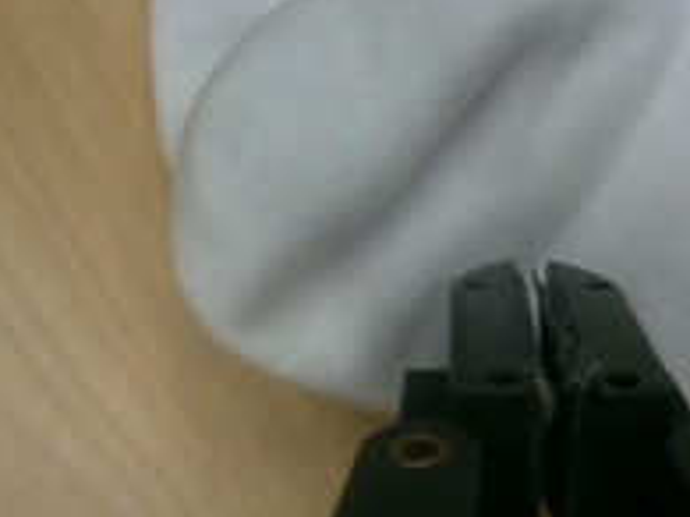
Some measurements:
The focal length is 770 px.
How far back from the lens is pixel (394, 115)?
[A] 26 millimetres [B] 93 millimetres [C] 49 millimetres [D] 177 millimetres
[B]
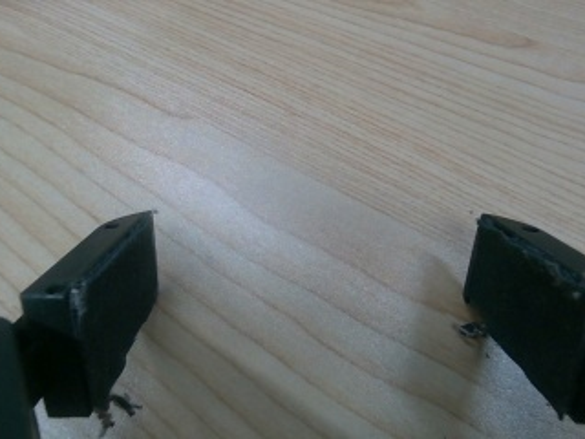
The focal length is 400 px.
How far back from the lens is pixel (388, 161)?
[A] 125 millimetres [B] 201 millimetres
[A]
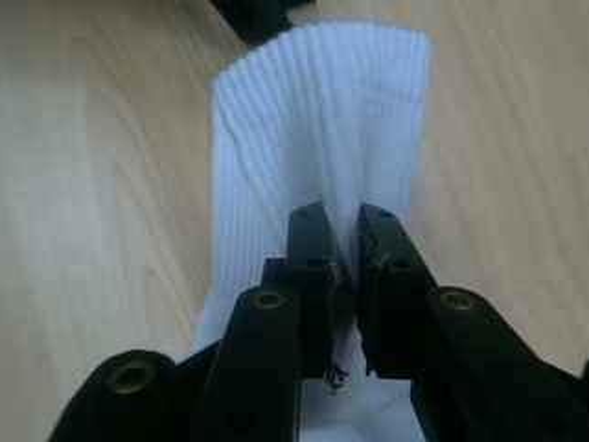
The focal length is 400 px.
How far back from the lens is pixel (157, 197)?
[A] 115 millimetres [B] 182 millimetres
[B]
